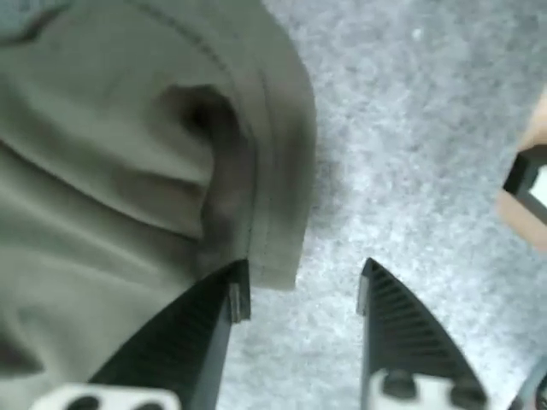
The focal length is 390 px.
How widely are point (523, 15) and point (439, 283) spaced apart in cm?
9.2

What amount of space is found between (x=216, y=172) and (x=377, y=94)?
0.053 m

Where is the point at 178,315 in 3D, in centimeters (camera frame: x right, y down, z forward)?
(-2.5, 2.9, 10.2)

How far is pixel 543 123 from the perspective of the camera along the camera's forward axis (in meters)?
0.121

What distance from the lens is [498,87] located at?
114 mm

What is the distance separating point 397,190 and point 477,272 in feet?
0.163

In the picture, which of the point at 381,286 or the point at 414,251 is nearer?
the point at 381,286

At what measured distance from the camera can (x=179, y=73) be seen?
101 millimetres

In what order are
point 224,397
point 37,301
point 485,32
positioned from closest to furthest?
point 485,32
point 37,301
point 224,397

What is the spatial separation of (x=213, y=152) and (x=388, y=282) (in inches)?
2.54

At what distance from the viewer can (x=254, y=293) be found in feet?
0.481

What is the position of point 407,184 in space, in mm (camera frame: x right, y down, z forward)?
(45, -7, 128)

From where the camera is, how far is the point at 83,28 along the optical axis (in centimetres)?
9.5

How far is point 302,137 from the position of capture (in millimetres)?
113

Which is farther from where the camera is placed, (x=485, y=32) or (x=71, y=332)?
(x=71, y=332)

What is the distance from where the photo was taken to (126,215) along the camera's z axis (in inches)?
4.66

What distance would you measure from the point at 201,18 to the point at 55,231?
0.075m

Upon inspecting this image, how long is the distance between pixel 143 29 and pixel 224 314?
0.078 metres

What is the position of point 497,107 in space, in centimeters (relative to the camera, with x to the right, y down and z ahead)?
(6.8, -3.0, 11.6)

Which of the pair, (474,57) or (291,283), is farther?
(291,283)

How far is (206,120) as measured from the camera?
110 mm

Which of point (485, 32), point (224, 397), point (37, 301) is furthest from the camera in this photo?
point (224, 397)

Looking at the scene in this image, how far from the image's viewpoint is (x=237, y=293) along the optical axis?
12.0 centimetres
